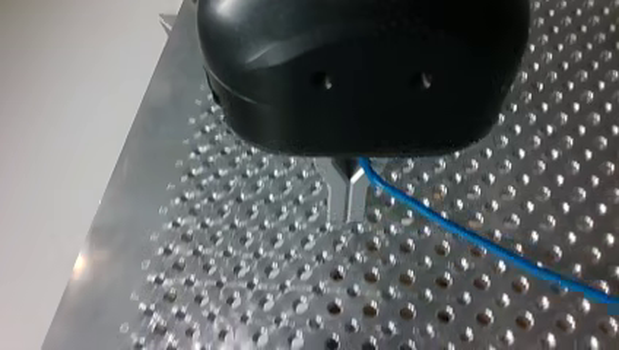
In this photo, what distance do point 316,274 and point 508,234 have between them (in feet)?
0.38

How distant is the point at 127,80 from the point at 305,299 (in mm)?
286

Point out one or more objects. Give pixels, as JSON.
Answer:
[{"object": "blue cable", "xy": [473, 236]}]

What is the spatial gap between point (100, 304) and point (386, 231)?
0.18 meters

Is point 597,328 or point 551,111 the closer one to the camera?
point 597,328

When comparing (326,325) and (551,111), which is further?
(551,111)

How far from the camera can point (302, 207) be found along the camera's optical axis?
290mm

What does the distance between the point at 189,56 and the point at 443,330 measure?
0.979 ft

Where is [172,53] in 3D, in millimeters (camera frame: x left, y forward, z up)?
(124, 389, 119)

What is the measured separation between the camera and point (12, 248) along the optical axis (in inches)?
13.00

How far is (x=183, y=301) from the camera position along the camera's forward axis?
0.27m

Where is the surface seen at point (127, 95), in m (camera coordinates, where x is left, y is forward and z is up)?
(0.170, 0.405, 0.085)

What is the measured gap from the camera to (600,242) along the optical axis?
250 mm

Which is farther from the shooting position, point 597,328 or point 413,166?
point 413,166

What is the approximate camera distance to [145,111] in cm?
35.6

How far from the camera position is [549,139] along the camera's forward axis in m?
0.29

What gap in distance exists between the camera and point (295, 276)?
265 mm

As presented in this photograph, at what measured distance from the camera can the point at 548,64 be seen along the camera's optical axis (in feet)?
1.06
